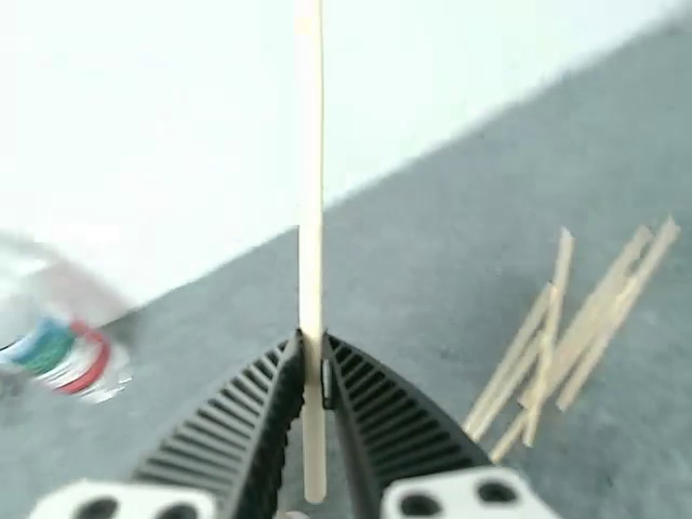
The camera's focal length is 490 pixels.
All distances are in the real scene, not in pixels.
distance from pixel <378, 30> to pixel <467, 111> is roughly 154 millimeters
The scene depth at the bottle at <54, 350> is 401 millimeters.
Pixel <150, 64> lies at roughly 366 millimeters from the camera.
In this image, the depth of pixel <191, 425> is roughly 90 millimeters.
Taking depth into account, the bottle at <54, 350> and pixel <489, 488> are 419 millimeters apart.
The distance from the camera to pixel <563, 45> is 529 millimeters.
The scene depth at pixel <489, 488> is 74 millimeters.
